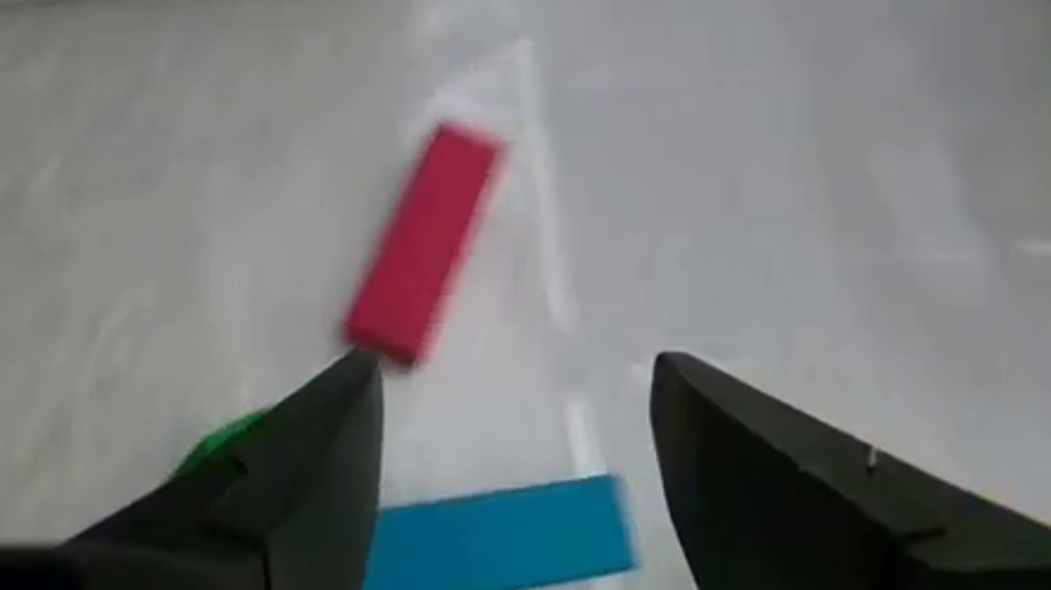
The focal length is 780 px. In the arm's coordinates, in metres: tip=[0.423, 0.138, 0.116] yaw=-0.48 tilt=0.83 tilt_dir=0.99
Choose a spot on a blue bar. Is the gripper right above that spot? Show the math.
Blue bar: at (493, 541)
Going straight down, the gripper lands at: (432, 505)
Offset right in the picture ~ 0.016 m
Offset up in the picture ~ -0.009 m
Picture right, in the arm's axes = (cos(yaw), sin(yaw)) = (cos(-0.48), sin(-0.48)) = (0.887, -0.462)
Picture up, in the arm's axes = (-sin(yaw), cos(yaw)) = (0.462, 0.887)
Move = offset right * picture right + offset up * picture up = 0.016 * (0.887, -0.462) + (-0.009) * (0.462, 0.887) = (0.010, -0.015) m
New position = tip + move = (0.423, 0.138) + (0.010, -0.015) = (0.433, 0.123) m
Length of the move = sqrt(0.010**2 + (-0.015)**2) = 0.018 m
Lined up (within 0.02 m)? 0.018 < 0.02, so yes
